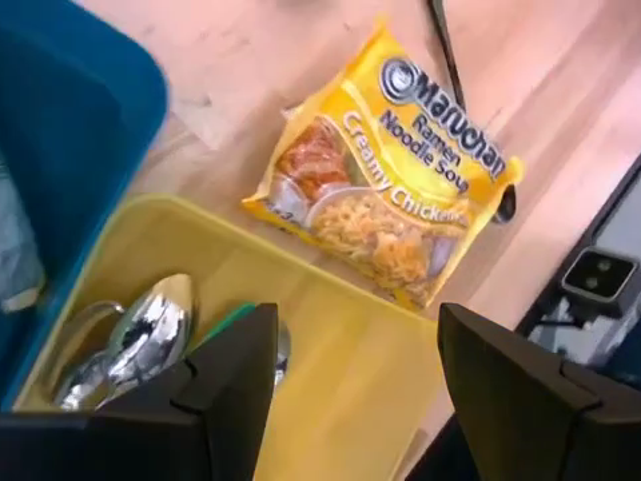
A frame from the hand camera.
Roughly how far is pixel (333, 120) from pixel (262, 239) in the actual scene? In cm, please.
About 7.8 centimeters apart.
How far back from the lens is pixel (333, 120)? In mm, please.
209 millimeters or so.
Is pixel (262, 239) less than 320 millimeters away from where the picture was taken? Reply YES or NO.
YES
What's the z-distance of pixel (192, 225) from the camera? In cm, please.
It's roughly 22.5 centimeters from the lens.
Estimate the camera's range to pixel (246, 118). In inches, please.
Approximately 9.0 inches.
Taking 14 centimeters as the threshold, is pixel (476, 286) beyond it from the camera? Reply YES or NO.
YES
